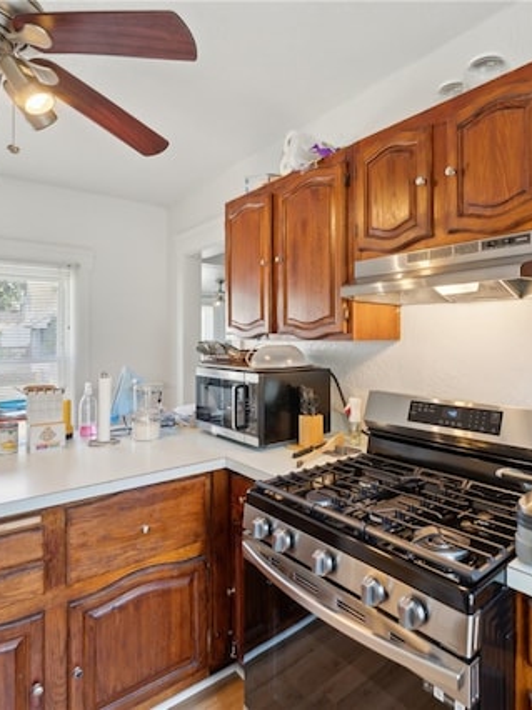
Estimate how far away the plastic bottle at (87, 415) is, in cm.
211.9
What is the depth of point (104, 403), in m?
1.97
